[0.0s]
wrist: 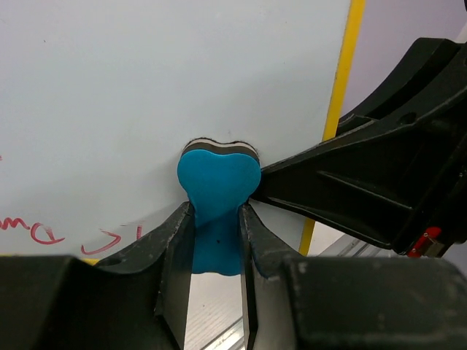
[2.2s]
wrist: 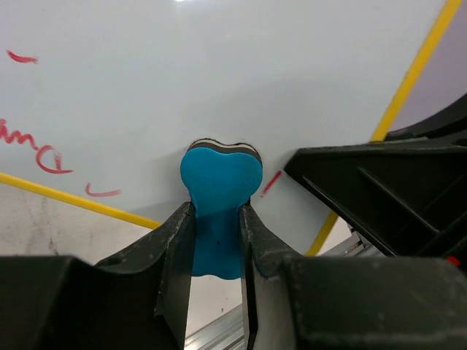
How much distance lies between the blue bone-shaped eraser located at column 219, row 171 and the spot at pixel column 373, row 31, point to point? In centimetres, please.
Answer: 9.0 cm
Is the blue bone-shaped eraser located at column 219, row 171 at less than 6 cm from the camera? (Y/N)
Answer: N
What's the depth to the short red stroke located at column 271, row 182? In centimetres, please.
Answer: 14.9 cm
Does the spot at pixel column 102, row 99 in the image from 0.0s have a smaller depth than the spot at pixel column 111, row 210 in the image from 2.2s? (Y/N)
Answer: Y
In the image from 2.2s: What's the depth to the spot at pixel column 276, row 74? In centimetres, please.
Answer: 12.9 cm
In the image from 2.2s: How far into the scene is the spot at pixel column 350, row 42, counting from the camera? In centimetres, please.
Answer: 12.3 cm
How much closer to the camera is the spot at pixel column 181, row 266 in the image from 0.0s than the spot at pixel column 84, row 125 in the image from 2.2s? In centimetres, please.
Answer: 3.0 cm
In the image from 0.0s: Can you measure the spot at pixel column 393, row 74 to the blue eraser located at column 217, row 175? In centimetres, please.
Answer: 10.8 cm
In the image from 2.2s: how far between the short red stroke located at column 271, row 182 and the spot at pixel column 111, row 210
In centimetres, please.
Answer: 8.7 cm
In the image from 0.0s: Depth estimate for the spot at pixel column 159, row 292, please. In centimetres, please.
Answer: 7.7 cm
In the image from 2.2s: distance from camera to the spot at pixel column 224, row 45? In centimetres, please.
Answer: 12.4 cm
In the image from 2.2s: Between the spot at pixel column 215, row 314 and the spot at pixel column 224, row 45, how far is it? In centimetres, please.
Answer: 36.8 cm
